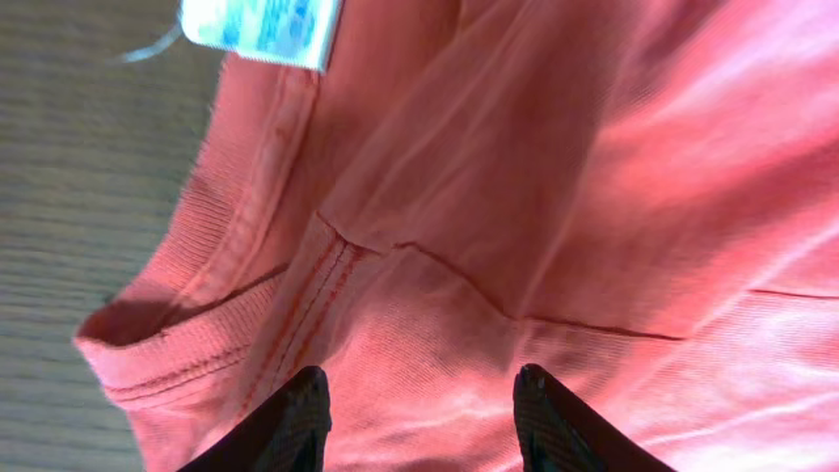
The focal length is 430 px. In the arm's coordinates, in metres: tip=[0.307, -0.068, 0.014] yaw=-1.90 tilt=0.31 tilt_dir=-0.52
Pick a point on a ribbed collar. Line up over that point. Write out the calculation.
Ribbed collar: pixel (184, 327)
Going straight down, the gripper lands at: (415, 354)
Gap right in the image ≈ -0.060 m
Gap up in the image ≈ 0.007 m
Image right, in the arm's axes = (cos(yaw), sin(yaw)) = (cos(-1.90), sin(-1.90)) = (-0.323, -0.946)
Image up, in the arm's axes = (-sin(yaw), cos(yaw)) = (0.946, -0.323)
Move = gap right · image right + gap up · image up = -0.060 · (-0.323, -0.946) + 0.007 · (0.946, -0.323) = (0.026, 0.054) m
New position = tip + move = (0.307, -0.068) + (0.026, 0.054) = (0.333, -0.014) m
Distance to move = √(0.026² + 0.054²) = 0.060 m
Lined up before moving (within 0.02 m)? 0.060 ≥ 0.02, so no
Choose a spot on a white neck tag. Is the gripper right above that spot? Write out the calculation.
White neck tag: pixel (262, 26)
Going straight down, the gripper lands at: (415, 354)
Gap right in the image ≈ -0.037 m
Gap up in the image ≈ 0.080 m
Image right, in the arm's axes = (cos(yaw), sin(yaw)) = (cos(-1.90), sin(-1.90)) = (-0.323, -0.946)
Image up, in the arm's axes = (-sin(yaw), cos(yaw)) = (0.946, -0.323)
Move = gap right · image right + gap up · image up = -0.037 · (-0.323, -0.946) + 0.080 · (0.946, -0.323) = (0.088, 0.009) m
New position = tip + move = (0.307, -0.068) + (0.088, 0.009) = (0.395, -0.059) m
Distance to move = √(0.088² + 0.009²) = 0.088 m
Lined up (within 0.02 m)? 0.088 ≥ 0.02, so no
